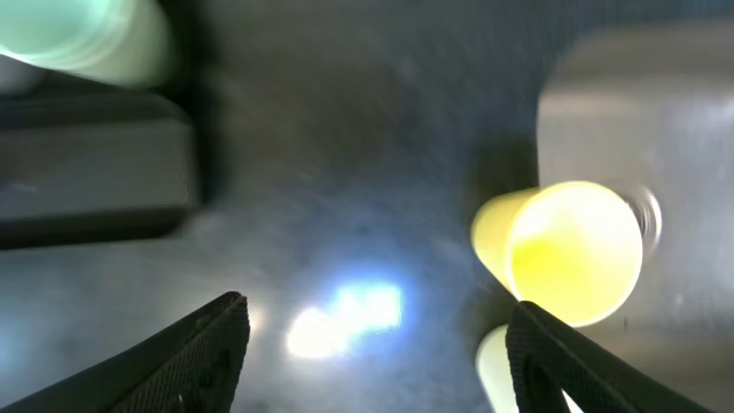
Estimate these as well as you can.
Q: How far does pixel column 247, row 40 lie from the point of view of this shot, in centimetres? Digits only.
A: 25.5
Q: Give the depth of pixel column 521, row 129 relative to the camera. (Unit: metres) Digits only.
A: 0.280
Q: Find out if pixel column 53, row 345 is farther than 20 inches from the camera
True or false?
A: False
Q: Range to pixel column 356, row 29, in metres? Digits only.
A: 0.264
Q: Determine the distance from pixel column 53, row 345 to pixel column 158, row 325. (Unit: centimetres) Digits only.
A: 6.9
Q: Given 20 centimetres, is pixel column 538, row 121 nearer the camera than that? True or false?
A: False
